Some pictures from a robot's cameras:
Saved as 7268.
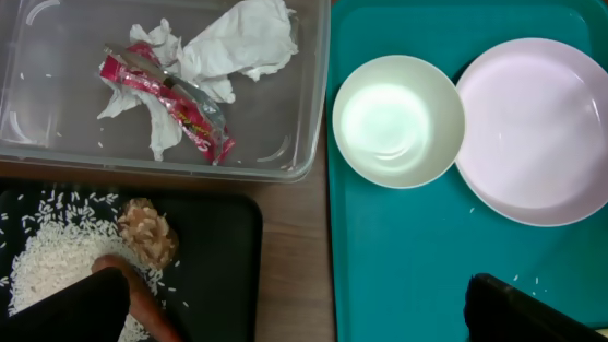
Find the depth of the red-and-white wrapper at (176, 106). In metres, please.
About 0.325 m.
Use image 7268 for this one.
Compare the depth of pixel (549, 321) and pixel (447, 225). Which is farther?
Pixel (447, 225).
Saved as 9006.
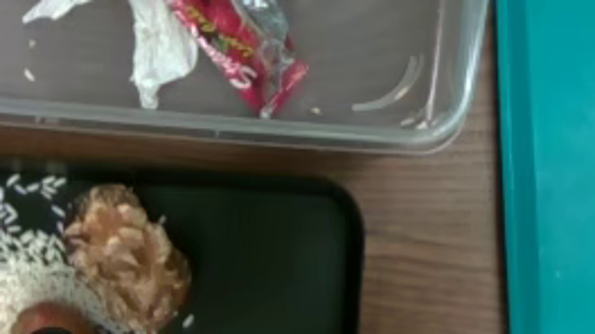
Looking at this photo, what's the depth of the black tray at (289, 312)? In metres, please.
About 0.354 m.
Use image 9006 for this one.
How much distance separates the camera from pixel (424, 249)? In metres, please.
About 0.347 m.
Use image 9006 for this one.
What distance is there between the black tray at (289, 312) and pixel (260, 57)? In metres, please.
About 0.121 m.
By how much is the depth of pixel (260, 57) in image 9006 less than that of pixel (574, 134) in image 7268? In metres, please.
0.051 m.
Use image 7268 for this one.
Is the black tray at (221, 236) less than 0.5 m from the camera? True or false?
True.
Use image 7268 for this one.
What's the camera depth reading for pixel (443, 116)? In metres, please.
About 0.340 m.
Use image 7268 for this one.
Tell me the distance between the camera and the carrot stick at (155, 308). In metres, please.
About 0.323 m.
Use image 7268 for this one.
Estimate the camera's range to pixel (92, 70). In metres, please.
About 0.347 m.
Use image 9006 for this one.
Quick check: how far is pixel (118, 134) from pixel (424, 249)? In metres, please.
About 0.155 m.
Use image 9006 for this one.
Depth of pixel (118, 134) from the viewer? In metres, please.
About 0.368 m.
